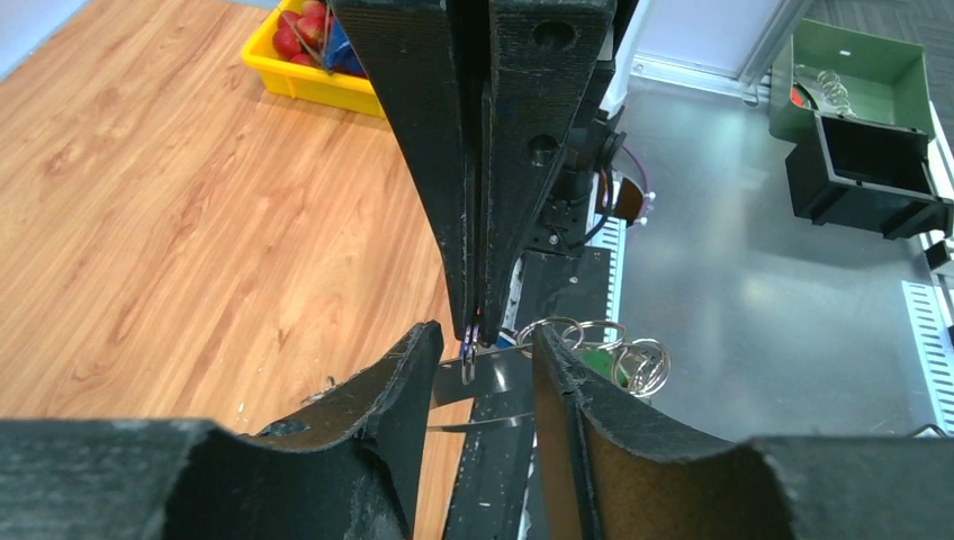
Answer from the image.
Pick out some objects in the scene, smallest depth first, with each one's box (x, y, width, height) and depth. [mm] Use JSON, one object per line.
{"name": "red apple", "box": [272, 27, 31, 33], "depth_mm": 628}
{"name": "black plastic bin", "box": [786, 114, 168, 126], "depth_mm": 650}
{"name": "green plastic bin", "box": [770, 20, 165, 123], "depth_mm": 744}

